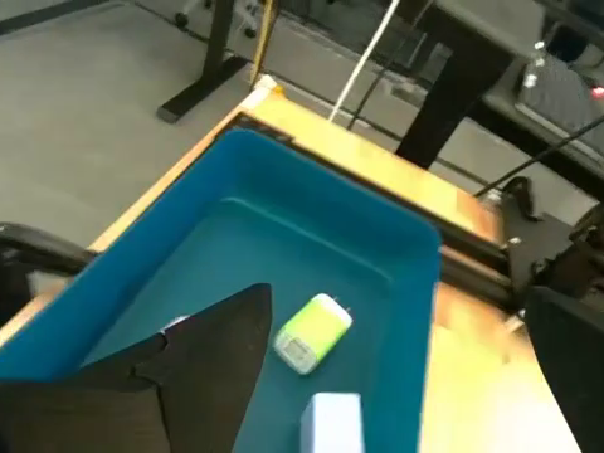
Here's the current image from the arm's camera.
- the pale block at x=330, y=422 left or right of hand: Left.
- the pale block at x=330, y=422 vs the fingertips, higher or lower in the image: Lower.
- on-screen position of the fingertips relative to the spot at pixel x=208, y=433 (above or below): Above.
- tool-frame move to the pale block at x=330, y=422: Left by 1.1 inches, down by 4.9 inches, forward by 3.2 inches.
